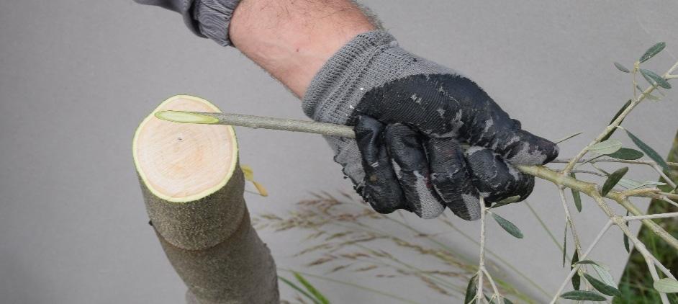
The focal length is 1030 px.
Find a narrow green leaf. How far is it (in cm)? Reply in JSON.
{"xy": [599, 271], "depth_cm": 63.6}
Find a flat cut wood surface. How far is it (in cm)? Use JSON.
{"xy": [183, 152], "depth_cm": 68.0}
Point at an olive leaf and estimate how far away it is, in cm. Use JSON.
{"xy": [638, 184], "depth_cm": 66.7}
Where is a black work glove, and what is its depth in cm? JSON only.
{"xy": [420, 132], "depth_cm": 71.9}
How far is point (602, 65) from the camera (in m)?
0.892
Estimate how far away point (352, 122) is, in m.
0.720
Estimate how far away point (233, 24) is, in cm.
76.5
